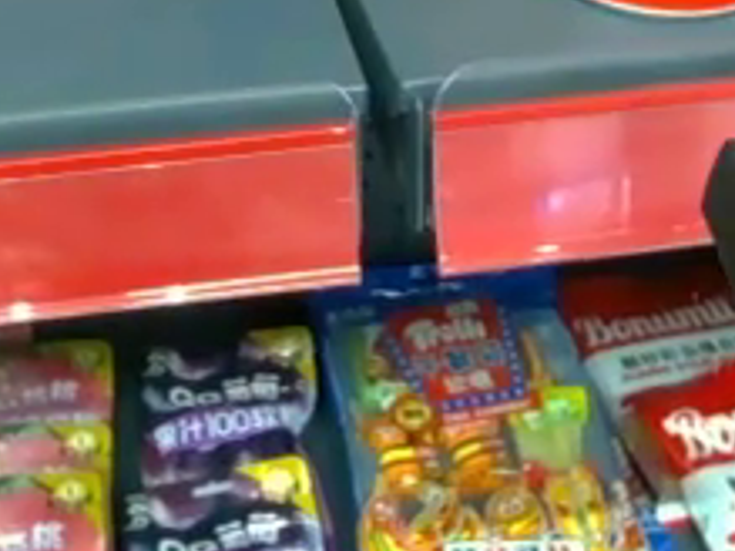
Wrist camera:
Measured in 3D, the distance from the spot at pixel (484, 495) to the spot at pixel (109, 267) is 422 millimeters.
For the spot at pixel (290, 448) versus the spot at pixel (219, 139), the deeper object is the spot at pixel (290, 448).
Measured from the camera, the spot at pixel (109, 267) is 250 millimeters away.
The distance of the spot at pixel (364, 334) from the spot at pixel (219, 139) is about 457 millimeters.
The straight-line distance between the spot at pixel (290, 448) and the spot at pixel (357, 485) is 51 millimeters.
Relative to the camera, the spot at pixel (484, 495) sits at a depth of 634 millimeters.
